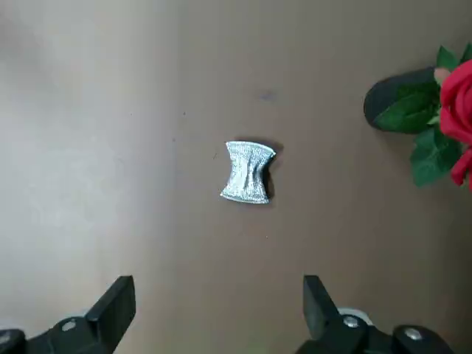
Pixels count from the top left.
[INFO] the silver sponge cloth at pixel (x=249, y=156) left or right of hand: right
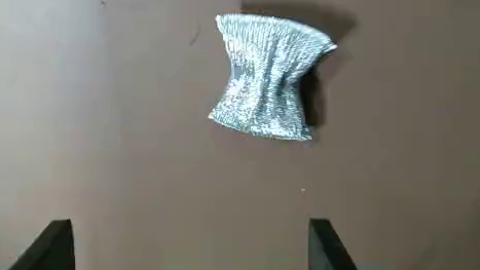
[INFO] the silver sponge cloth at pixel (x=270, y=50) left or right of hand: right
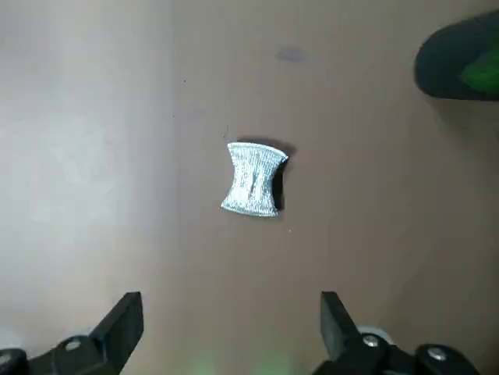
[INFO] the silver sponge cloth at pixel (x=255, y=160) left or right of hand: right
